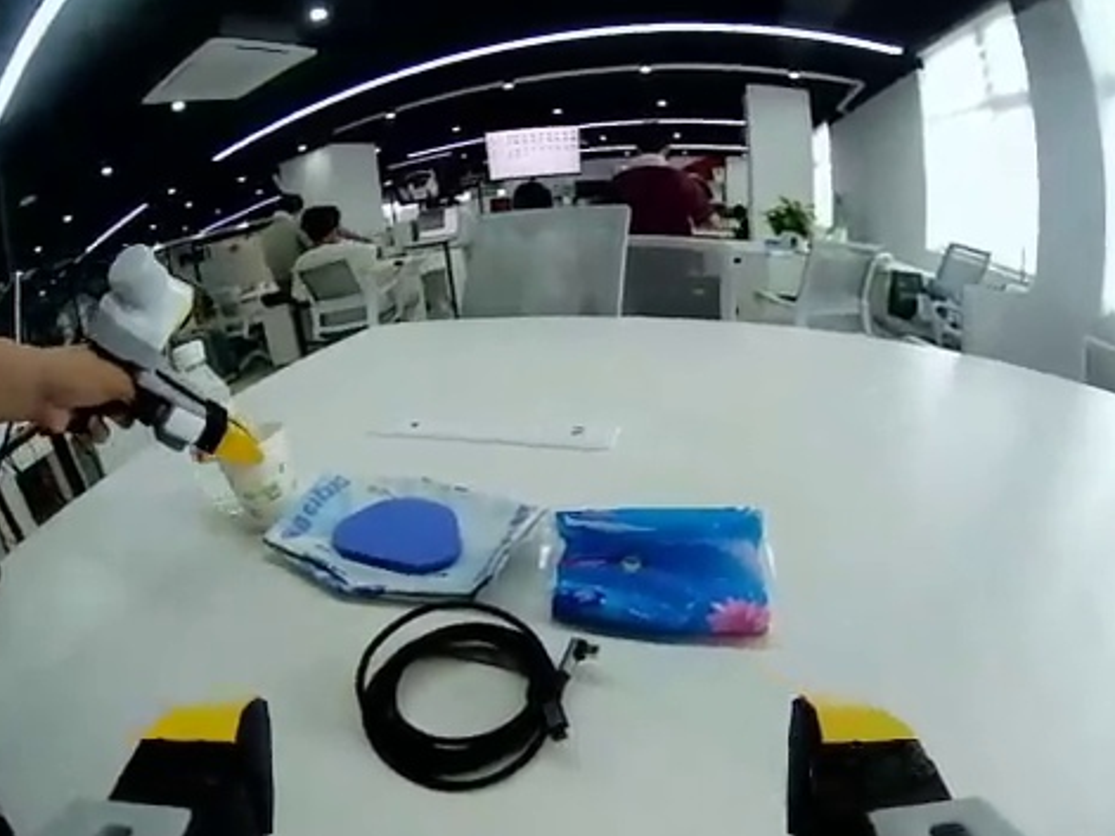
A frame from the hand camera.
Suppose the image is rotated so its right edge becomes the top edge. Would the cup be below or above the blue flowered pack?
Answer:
below
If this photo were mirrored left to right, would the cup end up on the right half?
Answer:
yes
